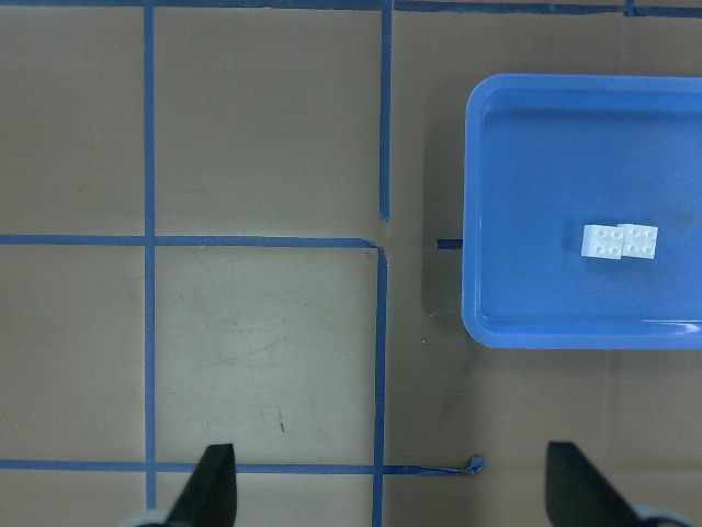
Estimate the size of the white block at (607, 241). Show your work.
Actual size ≈ 3.8 cm
Endpoints: (582, 239), (622, 243)
Size in the image = sqrt((622 - 582)^2 + (243 - 239)^2) = 40 px
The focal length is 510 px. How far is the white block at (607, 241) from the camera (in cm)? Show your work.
Depth = focal length * actual size / size in the image = 510 * 3.8 / 40 = 48.5 cm
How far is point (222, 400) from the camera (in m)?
0.53
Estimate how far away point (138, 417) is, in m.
0.53
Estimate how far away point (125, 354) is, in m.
0.53
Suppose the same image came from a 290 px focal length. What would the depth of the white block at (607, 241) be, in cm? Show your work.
Depth = focal length * actual size / size in the image = 290 * 3.8 / 40 = 27.6 cm
